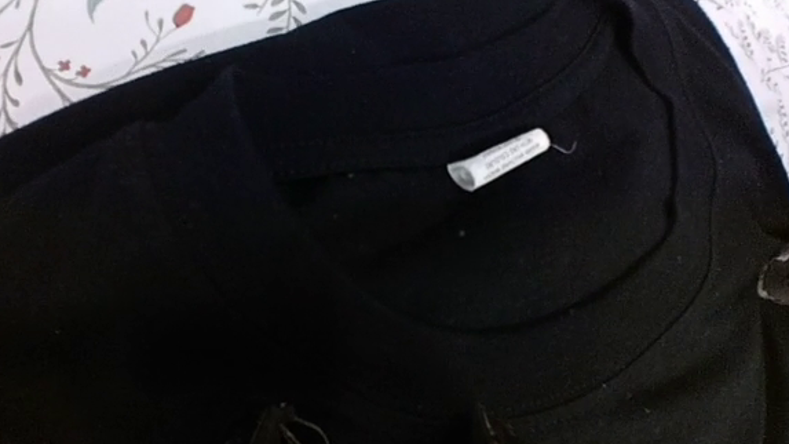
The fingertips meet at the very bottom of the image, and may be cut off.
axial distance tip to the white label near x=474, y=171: 5 cm
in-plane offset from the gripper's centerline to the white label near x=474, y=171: right: 2 cm, then up: 4 cm
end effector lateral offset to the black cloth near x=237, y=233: left: 3 cm
